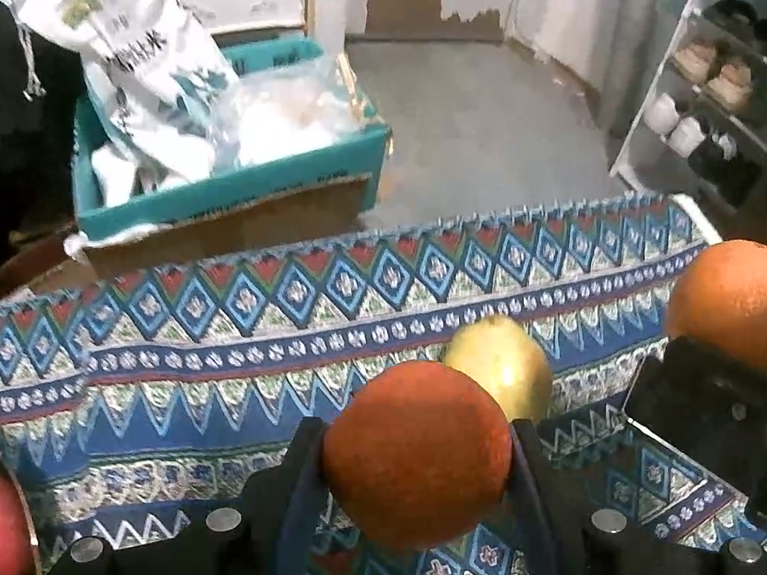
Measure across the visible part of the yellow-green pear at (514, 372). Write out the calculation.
True size ~ 7.4 cm
Opposite edges: (462, 326), (550, 403)
Size in the image = sqrt((550 - 462)**2 + (403 - 326)**2) = 117 px
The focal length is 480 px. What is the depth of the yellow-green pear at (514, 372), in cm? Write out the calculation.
Distance = focal length * true size / size in the image = 480 * 7.4 / 117 = 30.4 cm
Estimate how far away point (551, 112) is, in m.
1.375
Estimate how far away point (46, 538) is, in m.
0.205
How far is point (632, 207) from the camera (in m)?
0.452
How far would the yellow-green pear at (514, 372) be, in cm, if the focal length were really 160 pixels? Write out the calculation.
Distance = focal length * true size / size in the image = 160 * 7.4 / 117 = 10.1 cm
